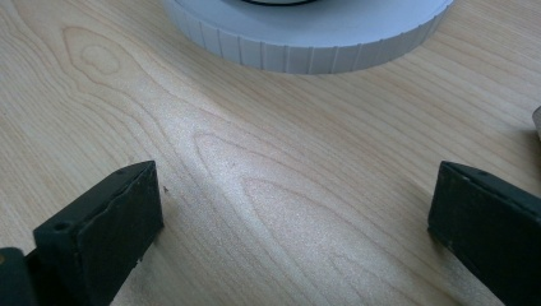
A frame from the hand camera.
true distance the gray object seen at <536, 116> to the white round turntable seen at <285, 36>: 10.3 cm
